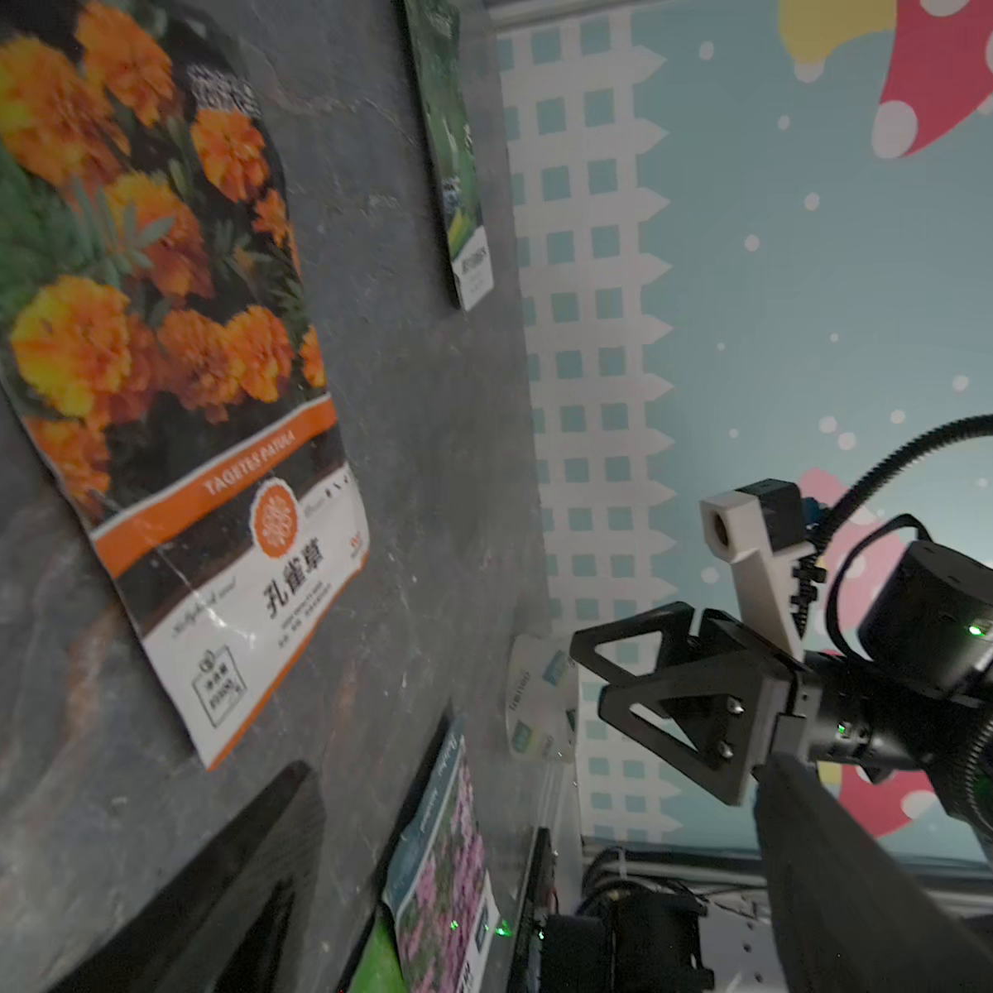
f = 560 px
Right now, the marigold packet at (68,126) is 6.4 in from the gripper tips.
